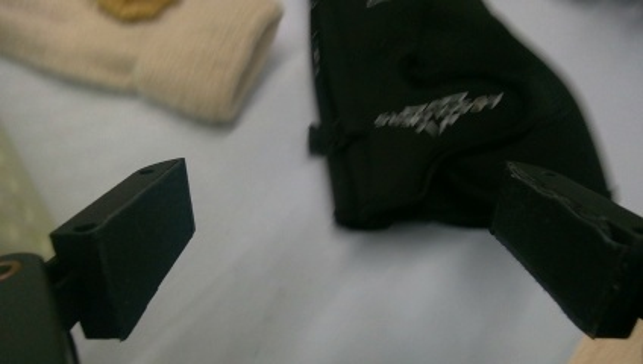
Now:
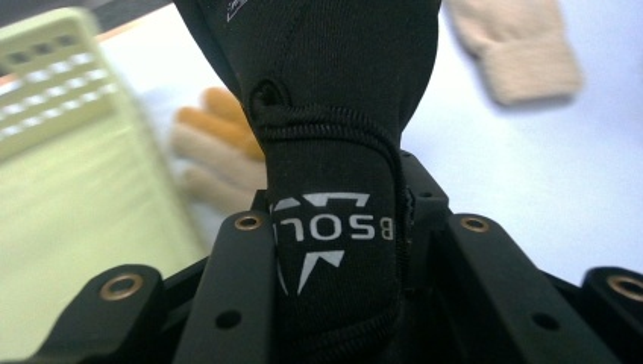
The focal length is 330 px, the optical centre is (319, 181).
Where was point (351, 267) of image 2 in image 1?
moved
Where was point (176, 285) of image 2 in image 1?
on the gripper
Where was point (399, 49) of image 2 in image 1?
moved
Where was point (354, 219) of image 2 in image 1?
moved
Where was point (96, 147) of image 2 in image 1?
out of view
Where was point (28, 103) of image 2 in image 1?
out of view
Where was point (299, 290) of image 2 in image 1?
moved
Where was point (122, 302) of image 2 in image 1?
on the gripper
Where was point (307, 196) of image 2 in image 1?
moved
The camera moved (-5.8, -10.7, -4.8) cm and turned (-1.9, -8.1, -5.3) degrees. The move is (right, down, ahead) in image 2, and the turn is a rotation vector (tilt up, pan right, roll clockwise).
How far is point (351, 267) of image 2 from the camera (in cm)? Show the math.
Match in image 1: it moved, so can't triangulate
Estimated depth ≈ 7.1 cm
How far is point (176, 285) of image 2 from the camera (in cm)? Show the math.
Match in image 1: it moves with the camera, so can't triangulate
Estimated depth ≈ 7.1 cm
